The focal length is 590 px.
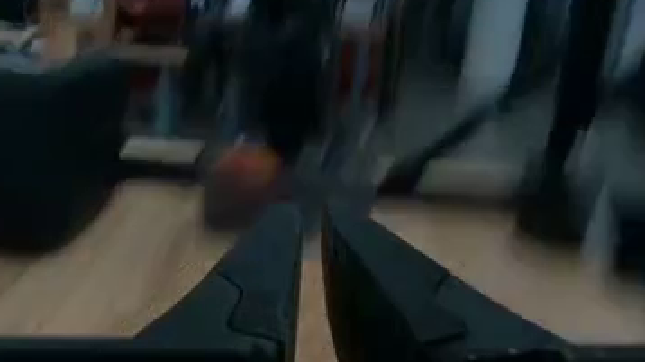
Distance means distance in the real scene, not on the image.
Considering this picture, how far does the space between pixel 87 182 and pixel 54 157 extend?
0.256 feet

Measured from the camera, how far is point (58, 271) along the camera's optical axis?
0.515 metres

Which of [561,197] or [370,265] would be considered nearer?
[370,265]

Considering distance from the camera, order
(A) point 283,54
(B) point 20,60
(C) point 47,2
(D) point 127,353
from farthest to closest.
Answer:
(C) point 47,2 → (A) point 283,54 → (B) point 20,60 → (D) point 127,353

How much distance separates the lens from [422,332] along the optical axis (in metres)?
0.064

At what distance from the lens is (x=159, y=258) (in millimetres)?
565

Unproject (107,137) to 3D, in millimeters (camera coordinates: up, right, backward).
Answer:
(48, -242, -633)

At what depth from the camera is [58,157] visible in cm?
51.8

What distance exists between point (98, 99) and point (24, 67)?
10.5 centimetres

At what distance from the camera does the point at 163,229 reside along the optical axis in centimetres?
63.1

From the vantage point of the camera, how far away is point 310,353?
17.47 inches

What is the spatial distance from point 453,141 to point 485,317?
73.3 cm

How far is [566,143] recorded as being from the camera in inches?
30.99

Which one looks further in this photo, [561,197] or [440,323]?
[561,197]

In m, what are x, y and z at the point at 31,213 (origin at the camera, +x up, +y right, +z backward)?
(-0.031, -0.269, -0.519)

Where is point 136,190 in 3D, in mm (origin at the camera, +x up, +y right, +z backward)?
(-12, -240, -733)

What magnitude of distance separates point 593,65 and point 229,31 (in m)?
0.457

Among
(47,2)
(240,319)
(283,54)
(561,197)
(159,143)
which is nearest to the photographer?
(240,319)

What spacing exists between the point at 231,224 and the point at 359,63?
7.632 ft

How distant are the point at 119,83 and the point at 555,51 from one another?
547 millimetres

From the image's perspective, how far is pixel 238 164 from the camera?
2.194ft

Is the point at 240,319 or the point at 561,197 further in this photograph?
the point at 561,197

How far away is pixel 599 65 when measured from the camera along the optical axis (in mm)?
751
